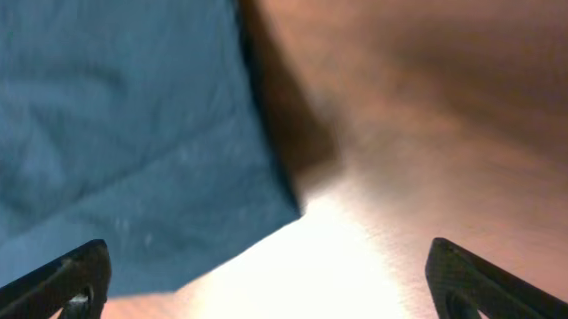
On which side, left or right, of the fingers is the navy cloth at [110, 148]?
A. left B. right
A
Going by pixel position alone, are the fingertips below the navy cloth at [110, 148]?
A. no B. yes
B
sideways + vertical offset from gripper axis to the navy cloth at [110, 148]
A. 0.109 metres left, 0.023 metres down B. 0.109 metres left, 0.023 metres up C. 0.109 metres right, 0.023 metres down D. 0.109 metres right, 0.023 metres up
A
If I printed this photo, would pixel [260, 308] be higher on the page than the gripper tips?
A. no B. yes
A
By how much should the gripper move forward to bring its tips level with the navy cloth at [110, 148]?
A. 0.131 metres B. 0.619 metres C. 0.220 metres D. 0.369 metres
A
